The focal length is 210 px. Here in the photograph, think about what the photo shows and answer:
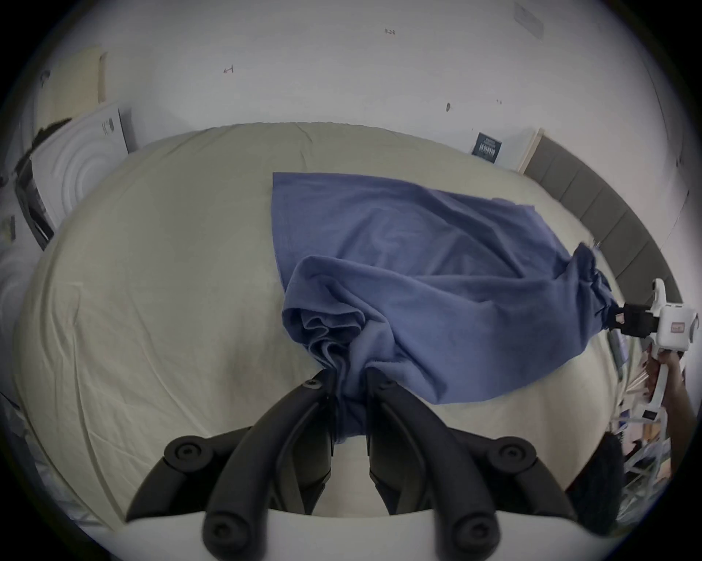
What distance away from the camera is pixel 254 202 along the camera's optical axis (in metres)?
0.256

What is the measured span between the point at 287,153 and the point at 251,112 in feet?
1.955

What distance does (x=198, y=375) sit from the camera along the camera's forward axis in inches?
4.91

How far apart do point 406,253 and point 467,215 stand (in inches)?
5.36

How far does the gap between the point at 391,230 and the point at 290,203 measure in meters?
0.132

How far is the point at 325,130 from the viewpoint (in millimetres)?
546

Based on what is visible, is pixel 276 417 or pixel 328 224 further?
pixel 328 224

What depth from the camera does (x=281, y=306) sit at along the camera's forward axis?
0.566 ft

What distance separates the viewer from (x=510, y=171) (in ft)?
2.543

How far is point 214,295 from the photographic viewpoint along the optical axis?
0.167 metres

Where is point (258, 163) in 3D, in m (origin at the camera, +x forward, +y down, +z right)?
(0.340, -0.231, -0.181)

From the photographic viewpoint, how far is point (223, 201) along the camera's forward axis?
0.253m

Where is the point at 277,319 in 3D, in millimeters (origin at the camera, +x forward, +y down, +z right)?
(165, 32, -61)

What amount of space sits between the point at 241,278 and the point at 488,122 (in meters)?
1.256

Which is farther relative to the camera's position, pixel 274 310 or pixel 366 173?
pixel 366 173

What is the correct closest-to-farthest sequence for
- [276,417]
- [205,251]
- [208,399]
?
[276,417] < [208,399] < [205,251]

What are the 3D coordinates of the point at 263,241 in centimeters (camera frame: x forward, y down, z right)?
(21.4, -4.4, -9.7)

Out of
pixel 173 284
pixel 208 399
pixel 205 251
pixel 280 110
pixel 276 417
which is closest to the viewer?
pixel 276 417

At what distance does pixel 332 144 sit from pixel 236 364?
51.8 cm

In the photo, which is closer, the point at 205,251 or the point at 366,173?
the point at 205,251

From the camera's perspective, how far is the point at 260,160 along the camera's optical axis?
1.149ft

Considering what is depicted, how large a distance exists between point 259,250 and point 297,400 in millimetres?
173

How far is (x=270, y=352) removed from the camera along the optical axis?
0.148m
